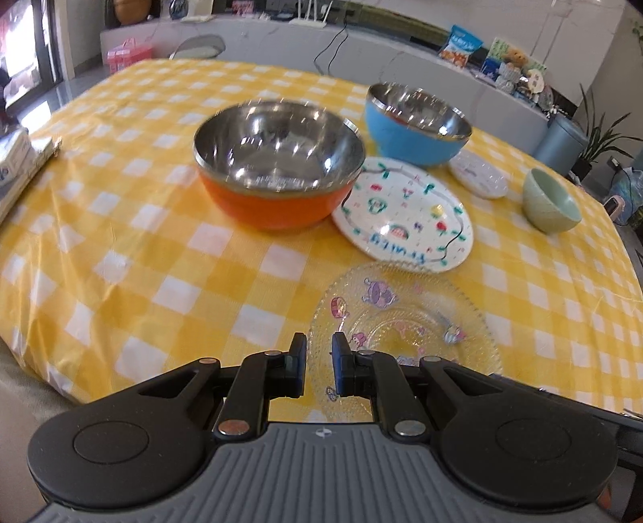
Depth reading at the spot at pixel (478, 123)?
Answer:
1352mm
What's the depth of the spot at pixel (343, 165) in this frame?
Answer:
216mm
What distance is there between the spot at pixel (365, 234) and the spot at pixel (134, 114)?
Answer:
349mm
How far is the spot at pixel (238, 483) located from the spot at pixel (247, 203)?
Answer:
158mm
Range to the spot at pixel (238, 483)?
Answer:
44mm
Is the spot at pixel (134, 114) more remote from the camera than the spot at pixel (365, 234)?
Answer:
yes
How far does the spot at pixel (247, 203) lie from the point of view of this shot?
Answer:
177mm
